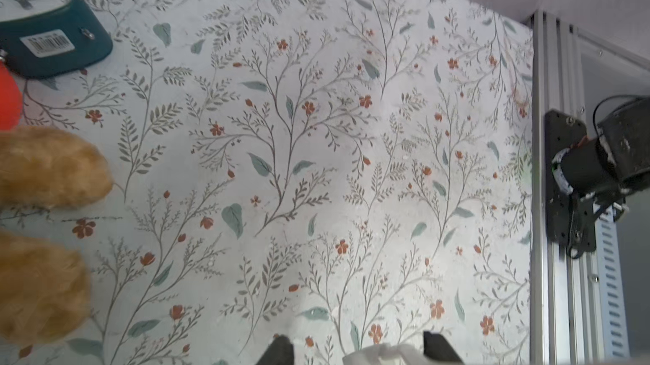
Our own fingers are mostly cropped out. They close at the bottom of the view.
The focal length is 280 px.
### I want to know the distance between the gripper fingertips and the brown teddy. (Unit: cm)
27.9 centimeters

